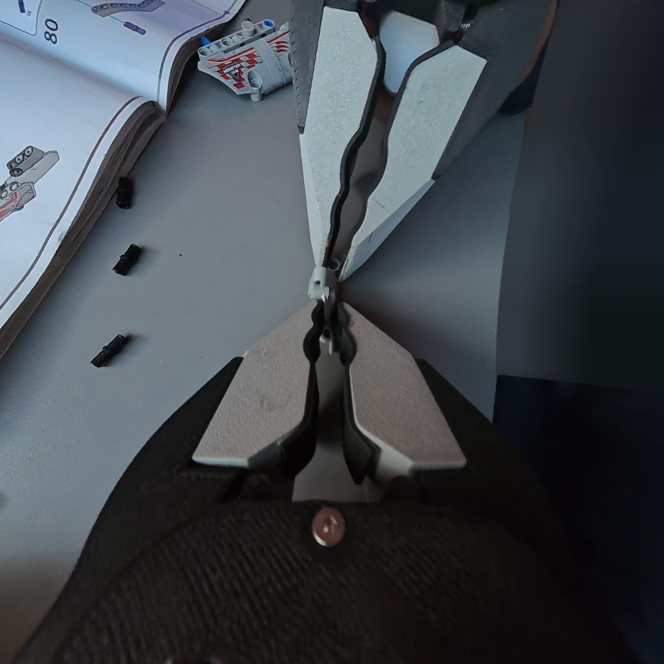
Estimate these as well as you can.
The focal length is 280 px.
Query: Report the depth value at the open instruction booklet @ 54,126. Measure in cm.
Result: 13.1
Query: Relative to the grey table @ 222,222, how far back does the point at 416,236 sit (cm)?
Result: 2.5
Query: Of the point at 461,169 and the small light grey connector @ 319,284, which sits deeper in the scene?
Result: point at 461,169
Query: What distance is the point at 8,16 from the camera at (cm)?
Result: 14.4
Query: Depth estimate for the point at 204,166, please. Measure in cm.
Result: 16.0
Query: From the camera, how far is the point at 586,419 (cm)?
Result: 14.6
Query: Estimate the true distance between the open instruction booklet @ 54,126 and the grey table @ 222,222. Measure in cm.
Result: 8.3
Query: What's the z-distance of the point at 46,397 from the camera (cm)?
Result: 11.9
